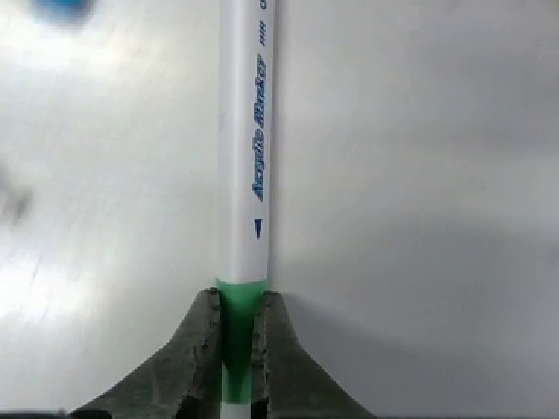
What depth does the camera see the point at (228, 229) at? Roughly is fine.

6 in

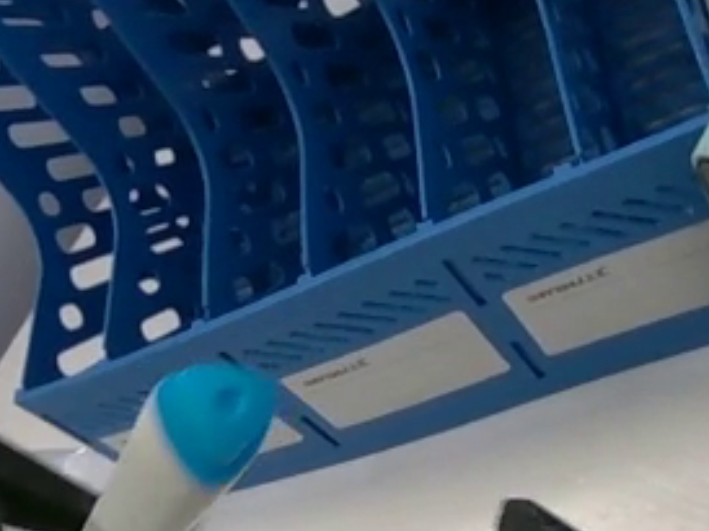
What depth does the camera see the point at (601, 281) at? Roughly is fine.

16 in

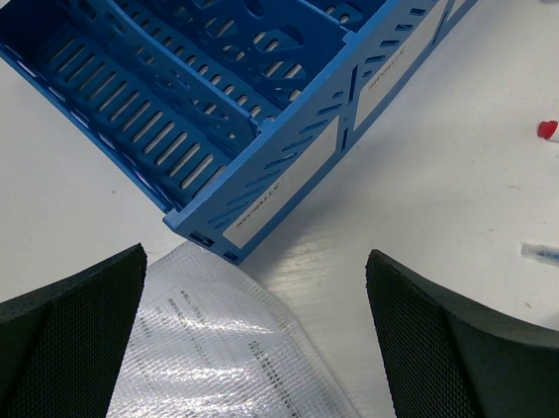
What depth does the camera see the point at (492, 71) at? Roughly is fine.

11 in

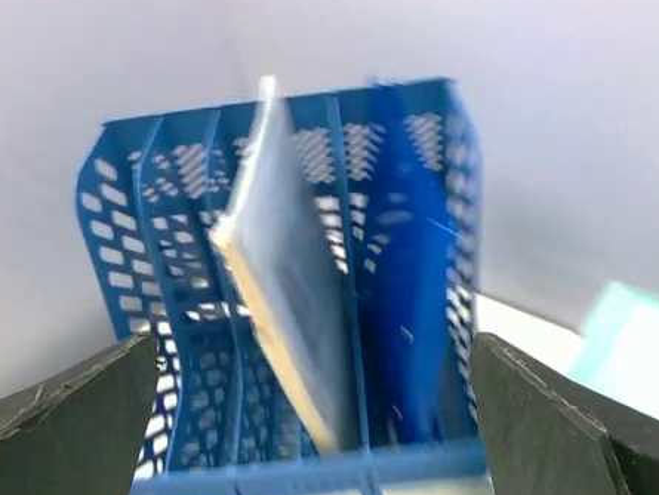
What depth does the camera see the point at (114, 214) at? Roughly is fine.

21 in

